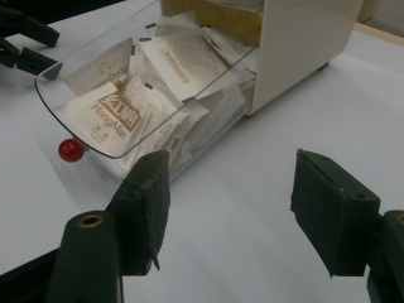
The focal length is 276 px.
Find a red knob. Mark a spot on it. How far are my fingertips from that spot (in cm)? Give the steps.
Where the fingertips would meet: pixel (228, 167), depth ≈ 11.2 cm
Red knob: pixel (71, 150), depth ≈ 19.2 cm
Forward = object depth - fingertip depth = 19.2 - 11.2 = 8.0 cm
Right of the fingertips ≈ -10.4 cm
Down from the fingertips ≈ -0.7 cm
Straight-line distance = sqrt(forward^2 + right^2 + down^2) = sqrt(8.0^2 + (-10.4)^2 + (-0.7)^2) = 13.1 cm
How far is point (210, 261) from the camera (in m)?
0.174
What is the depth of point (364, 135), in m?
0.243
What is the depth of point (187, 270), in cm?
17.1
